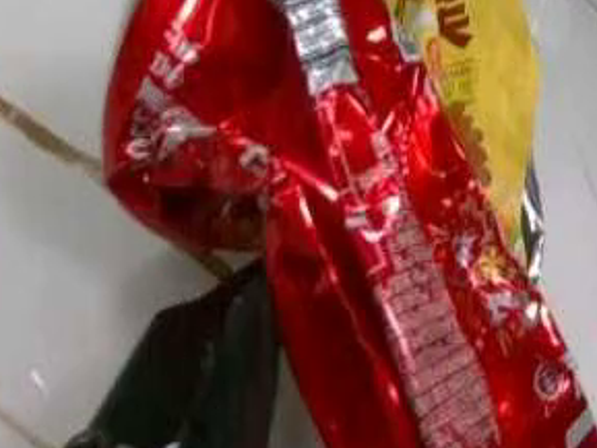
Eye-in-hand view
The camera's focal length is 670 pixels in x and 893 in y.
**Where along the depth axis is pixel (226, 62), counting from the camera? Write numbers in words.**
twelve centimetres

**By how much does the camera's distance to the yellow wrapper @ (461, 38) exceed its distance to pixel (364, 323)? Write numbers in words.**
five centimetres

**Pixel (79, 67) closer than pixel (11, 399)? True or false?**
false

